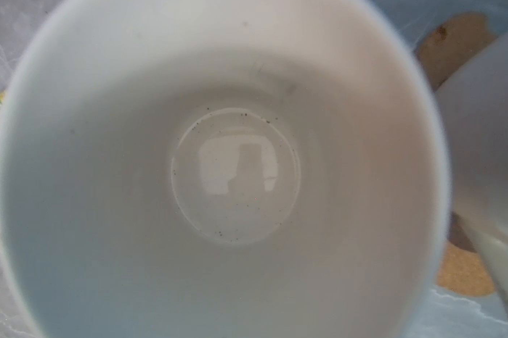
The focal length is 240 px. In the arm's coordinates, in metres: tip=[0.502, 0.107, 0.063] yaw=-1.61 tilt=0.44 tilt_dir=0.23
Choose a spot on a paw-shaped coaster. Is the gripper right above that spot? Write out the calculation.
Paw-shaped coaster: pixel (454, 37)
Where the gripper would land: (236, 264)
Error right in the picture ≈ 0.106 m
Error up in the picture ≈ 0.112 m
Picture right, in the arm's axes = (cos(yaw), sin(yaw)) = (cos(-1.61), sin(-1.61)) = (-0.039, -0.999)
Picture up, in the arm's axes = (-sin(yaw), cos(yaw)) = (0.999, -0.039)
Move = error right × picture right + error up × picture up = 0.106 × (-0.039, -0.999) + 0.112 × (0.999, -0.039) = (0.108, -0.110) m
New position = tip + move = (0.502, 0.107) + (0.108, -0.110) = (0.610, -0.003) m
Length of the move = √(0.108² + (-0.110)²) = 0.154 m
Lined up (within 0.02 m)? 0.154 ≥ 0.02, so no
